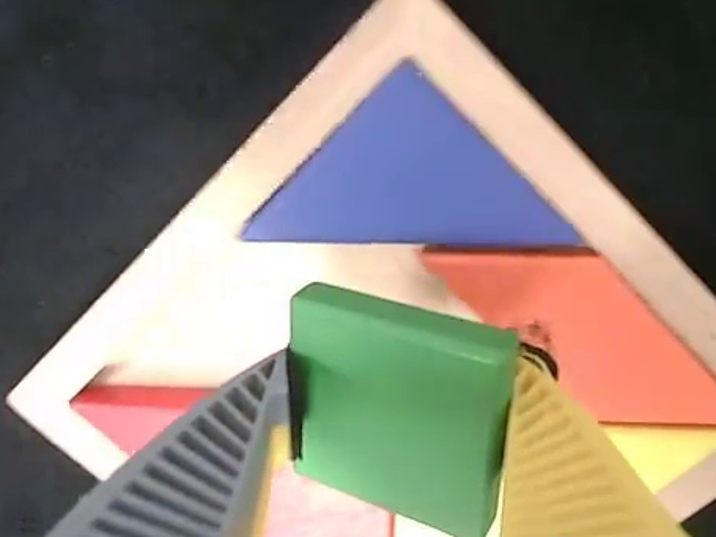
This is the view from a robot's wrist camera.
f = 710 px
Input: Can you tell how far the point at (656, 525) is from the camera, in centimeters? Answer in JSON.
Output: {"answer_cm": 8.4}
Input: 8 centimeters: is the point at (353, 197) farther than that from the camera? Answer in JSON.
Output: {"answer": true}
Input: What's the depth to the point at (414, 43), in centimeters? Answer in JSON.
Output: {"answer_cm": 12.3}
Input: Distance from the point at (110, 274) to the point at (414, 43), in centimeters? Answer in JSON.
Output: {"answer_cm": 7.4}
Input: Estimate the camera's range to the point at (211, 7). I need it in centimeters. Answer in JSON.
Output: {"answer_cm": 12.6}
